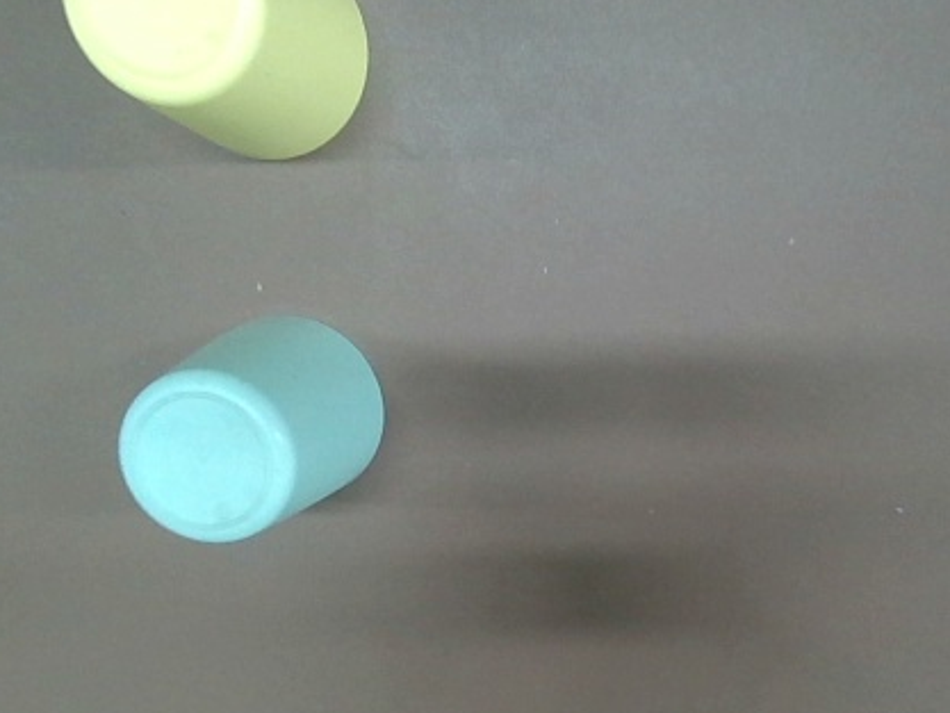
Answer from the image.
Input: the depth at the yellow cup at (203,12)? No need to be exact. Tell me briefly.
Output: Approximately 24cm.
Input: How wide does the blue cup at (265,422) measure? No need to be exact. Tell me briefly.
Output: 6cm, roughly.
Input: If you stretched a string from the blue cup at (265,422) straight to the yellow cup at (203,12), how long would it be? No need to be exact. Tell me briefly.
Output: About 12cm, straight-line.
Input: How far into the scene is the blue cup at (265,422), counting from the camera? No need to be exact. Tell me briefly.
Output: Around 27cm.
